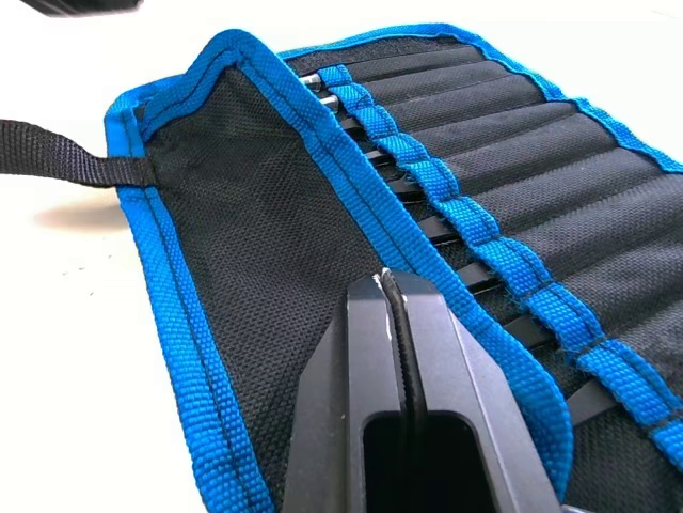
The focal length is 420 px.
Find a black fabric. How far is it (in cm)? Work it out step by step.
Location: (273, 248)
Opposite edges: (203, 305), (368, 245)
Size in the image = √((368 − 203)² + (305 − 245)²) = 176 px
Actual size ≈ 4.5 cm
Depth = focal length × actual size ÷ size in the image = 420 × 4.5 ÷ 176 = 10.7 cm
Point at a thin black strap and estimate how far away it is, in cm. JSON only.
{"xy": [34, 152], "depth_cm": 11.7}
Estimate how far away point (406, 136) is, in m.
0.140
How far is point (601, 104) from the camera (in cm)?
16.8
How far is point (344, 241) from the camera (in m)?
0.114
